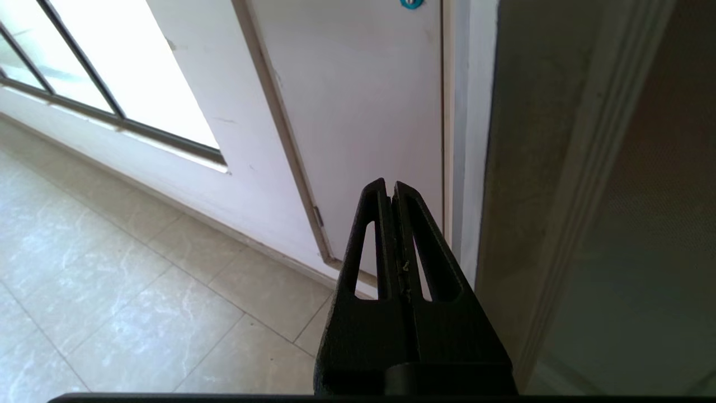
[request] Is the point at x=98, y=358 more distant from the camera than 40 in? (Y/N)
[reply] Y.
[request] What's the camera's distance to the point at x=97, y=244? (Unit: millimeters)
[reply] 2171
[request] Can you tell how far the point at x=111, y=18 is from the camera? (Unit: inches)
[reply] 56.1
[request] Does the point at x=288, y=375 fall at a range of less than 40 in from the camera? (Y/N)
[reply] N.
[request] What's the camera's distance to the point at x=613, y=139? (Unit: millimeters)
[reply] 464
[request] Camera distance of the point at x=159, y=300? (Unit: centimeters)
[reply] 178.8
